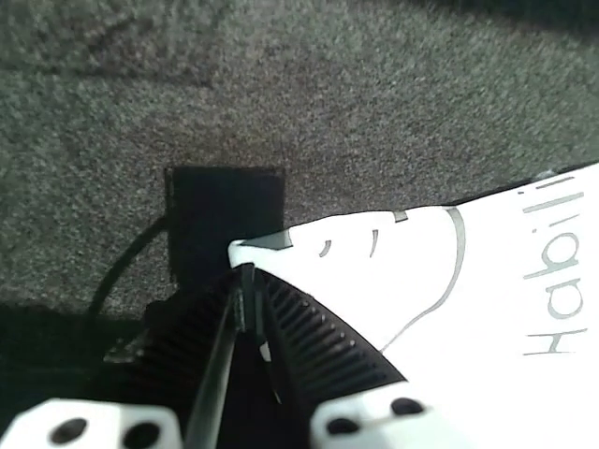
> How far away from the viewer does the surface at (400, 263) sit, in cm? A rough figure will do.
Approx. 15 centimeters.
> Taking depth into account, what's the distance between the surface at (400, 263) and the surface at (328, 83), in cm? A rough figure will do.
Approx. 7 centimeters.
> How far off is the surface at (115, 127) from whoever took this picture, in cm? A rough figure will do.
Approx. 13 centimeters.
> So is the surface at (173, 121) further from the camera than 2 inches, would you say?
Yep.
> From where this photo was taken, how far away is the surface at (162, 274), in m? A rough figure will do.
Approx. 0.14 meters.
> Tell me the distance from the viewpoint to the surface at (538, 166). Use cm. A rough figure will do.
Approx. 15 centimeters.
